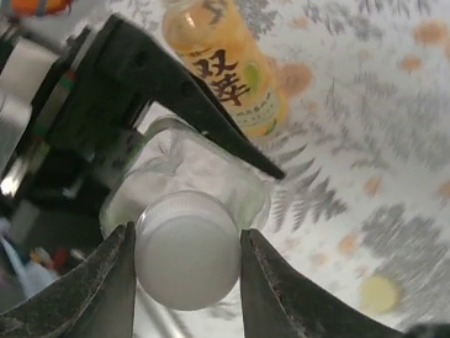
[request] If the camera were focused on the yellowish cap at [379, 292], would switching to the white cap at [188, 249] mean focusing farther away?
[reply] no
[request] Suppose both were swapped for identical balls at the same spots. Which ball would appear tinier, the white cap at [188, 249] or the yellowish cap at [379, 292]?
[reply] the yellowish cap
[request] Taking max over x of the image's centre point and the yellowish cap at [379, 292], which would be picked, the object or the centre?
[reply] the object
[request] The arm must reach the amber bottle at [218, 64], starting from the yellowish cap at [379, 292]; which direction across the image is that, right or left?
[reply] left
